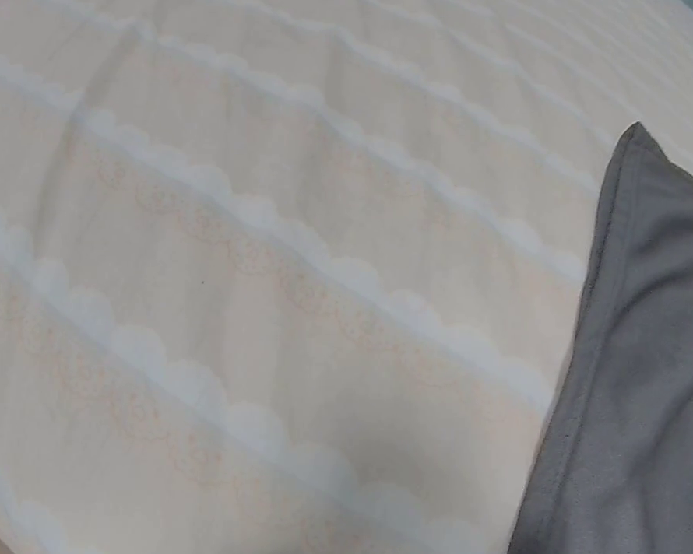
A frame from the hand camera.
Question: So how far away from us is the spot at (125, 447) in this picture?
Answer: 0.135 metres

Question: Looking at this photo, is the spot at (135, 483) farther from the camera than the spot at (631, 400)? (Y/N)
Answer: N

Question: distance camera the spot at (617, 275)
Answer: 0.193 metres

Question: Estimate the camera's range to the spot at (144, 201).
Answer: 0.190 metres

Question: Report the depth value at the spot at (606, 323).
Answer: 0.175 metres

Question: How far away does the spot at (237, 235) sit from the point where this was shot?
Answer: 0.185 metres

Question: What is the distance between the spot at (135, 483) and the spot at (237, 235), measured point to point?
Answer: 0.107 metres

